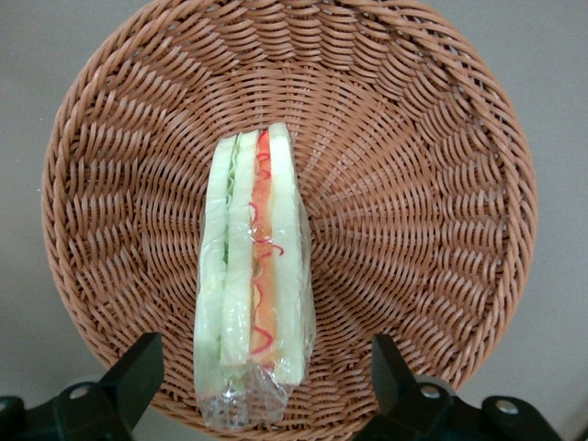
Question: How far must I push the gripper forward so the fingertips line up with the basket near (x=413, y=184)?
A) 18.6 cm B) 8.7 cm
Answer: B) 8.7 cm

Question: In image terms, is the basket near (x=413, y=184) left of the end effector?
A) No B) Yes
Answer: A) No

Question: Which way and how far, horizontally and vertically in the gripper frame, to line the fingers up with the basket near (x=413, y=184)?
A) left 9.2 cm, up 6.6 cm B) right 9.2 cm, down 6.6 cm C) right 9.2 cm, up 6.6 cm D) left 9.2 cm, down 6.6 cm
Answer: C) right 9.2 cm, up 6.6 cm

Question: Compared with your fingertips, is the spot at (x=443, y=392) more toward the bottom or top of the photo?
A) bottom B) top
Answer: A) bottom

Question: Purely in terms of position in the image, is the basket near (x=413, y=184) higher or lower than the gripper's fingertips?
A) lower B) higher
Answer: B) higher

